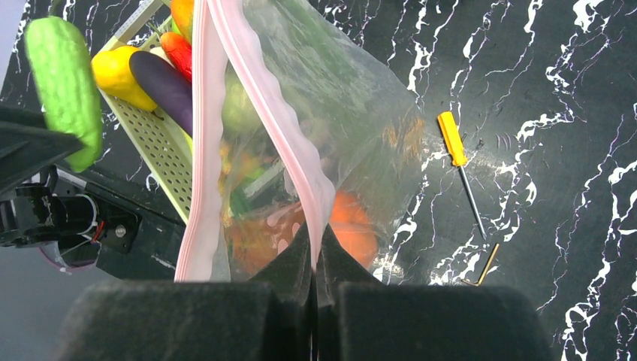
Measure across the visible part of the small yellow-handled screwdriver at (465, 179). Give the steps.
True size ≈ 16.4 cm
Endpoints: (443, 112), (485, 238)
Size in the image = √((485 - 443)² + (238 - 112)²) = 133 px
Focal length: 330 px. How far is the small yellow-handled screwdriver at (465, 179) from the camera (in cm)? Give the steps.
Distance from the camera = focal length × true size / size in the image = 330 × 16.4 / 133 = 40.7 cm
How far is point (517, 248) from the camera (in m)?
0.392
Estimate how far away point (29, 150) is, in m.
0.258
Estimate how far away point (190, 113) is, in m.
0.365
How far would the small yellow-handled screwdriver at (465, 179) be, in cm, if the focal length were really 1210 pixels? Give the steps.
Distance from the camera = focal length × true size / size in the image = 1210 × 16.4 / 133 = 149.2 cm
